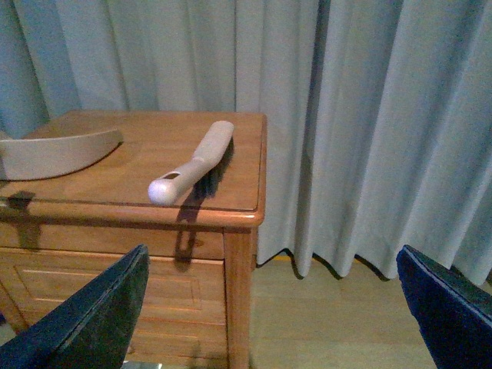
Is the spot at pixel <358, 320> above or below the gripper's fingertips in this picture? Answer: below
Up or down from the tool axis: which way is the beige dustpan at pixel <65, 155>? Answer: down
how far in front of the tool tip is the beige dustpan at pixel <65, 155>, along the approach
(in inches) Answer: 13.2 in
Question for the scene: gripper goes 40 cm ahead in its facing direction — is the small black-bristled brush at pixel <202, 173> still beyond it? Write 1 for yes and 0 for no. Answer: 0
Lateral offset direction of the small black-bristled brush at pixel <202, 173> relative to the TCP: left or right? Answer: left
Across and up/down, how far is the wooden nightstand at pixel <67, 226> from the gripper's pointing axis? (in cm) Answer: left: 26.9 cm, then down: 19.9 cm
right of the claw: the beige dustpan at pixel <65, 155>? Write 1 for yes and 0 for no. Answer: 0
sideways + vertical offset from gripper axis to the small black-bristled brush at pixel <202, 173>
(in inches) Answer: left: 2.3 in, then down: 3.5 in
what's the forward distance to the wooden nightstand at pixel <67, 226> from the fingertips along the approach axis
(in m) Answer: 0.277 m
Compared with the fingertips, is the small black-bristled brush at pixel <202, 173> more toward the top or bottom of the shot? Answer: top
